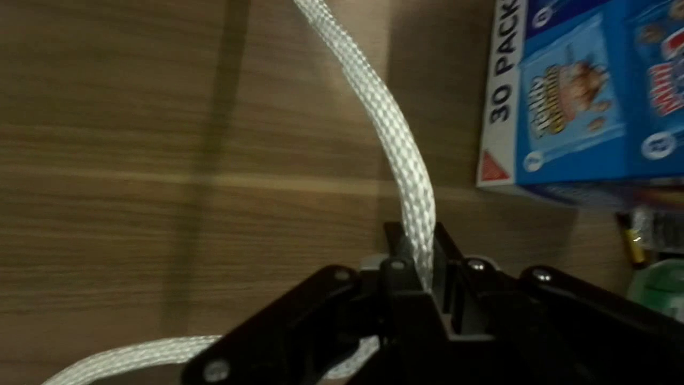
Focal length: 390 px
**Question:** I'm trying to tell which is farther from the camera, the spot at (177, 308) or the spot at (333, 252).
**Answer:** Comparing the spot at (333, 252) and the spot at (177, 308), the more distant object is the spot at (333, 252).

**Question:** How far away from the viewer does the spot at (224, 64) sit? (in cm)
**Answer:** Relative to the camera, the spot at (224, 64) sits at a depth of 26 cm.

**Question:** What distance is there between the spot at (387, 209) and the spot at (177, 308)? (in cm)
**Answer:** The real-world distance between the spot at (387, 209) and the spot at (177, 308) is approximately 17 cm.

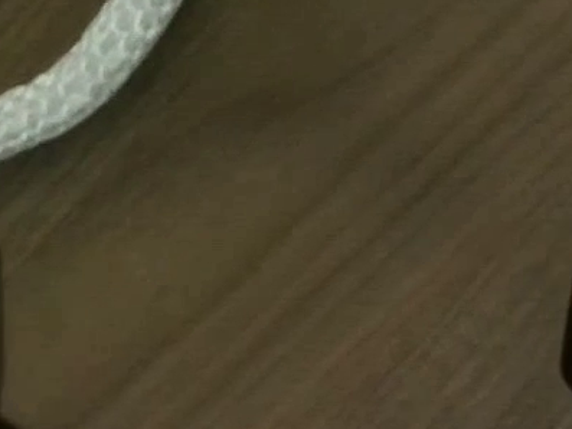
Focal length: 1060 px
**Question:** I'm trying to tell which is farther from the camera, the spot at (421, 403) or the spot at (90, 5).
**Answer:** Comparing the spot at (90, 5) and the spot at (421, 403), the more distant object is the spot at (421, 403).

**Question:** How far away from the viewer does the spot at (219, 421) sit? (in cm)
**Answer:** Relative to the camera, the spot at (219, 421) sits at a depth of 26 cm.

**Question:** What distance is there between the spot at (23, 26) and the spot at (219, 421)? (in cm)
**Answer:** The real-world distance between the spot at (23, 26) and the spot at (219, 421) is approximately 11 cm.

